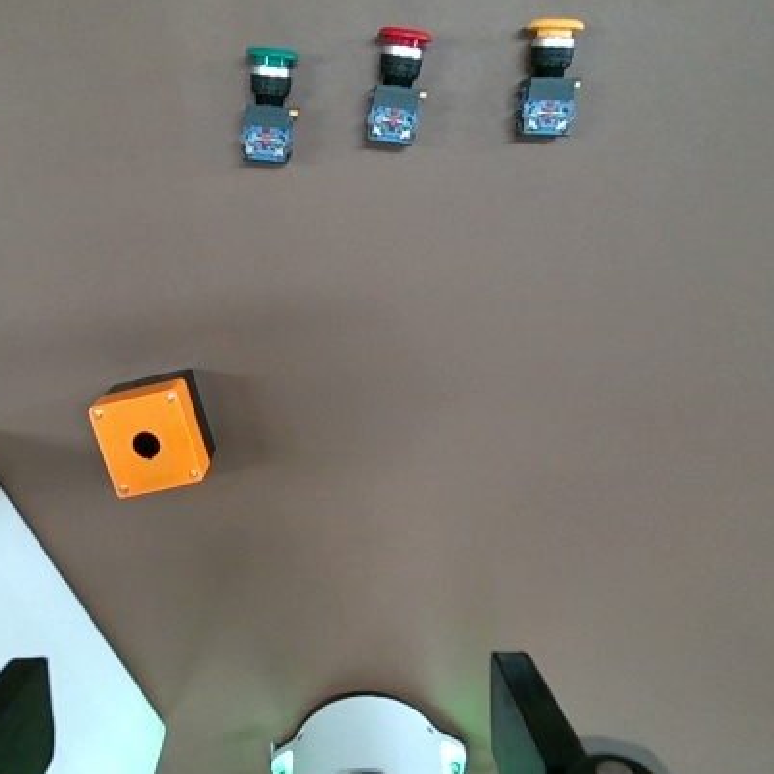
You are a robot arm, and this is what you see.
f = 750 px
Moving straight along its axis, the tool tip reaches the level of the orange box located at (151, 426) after 16.1 inches.
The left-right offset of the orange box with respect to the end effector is 4.5 inches to the left.
